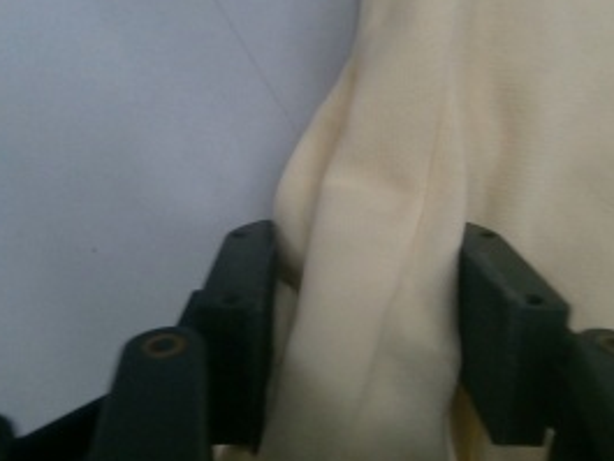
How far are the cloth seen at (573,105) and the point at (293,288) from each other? 2.7 inches
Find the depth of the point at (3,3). 5.4 inches
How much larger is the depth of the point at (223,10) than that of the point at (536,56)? 1.1 inches
